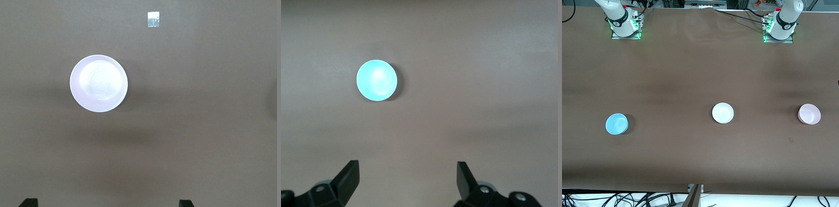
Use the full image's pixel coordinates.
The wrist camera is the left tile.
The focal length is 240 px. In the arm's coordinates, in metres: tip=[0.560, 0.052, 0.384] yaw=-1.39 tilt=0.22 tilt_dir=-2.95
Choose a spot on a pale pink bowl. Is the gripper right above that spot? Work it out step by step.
Pale pink bowl: pixel (98, 83)
Where the gripper would land: (119, 88)
Offset right in the image ≈ -0.046 m
Offset up in the image ≈ 0.014 m
Image right, in the arm's axes = (cos(yaw), sin(yaw)) = (cos(-1.39), sin(-1.39)) = (0.180, -0.984)
Image up, in the arm's axes = (-sin(yaw), cos(yaw)) = (0.984, 0.180)
Move = offset right * image right + offset up * image up = -0.046 * (0.180, -0.984) + 0.014 * (0.984, 0.180) = (0.005, 0.048) m
New position = tip + move = (0.560, 0.052) + (0.005, 0.048) = (0.565, 0.100) m
Length of the move = sqrt(0.005^2 + 0.048^2) = 0.048 m
Lined up (within 0.02 m)? 0.048 >= 0.02, so no
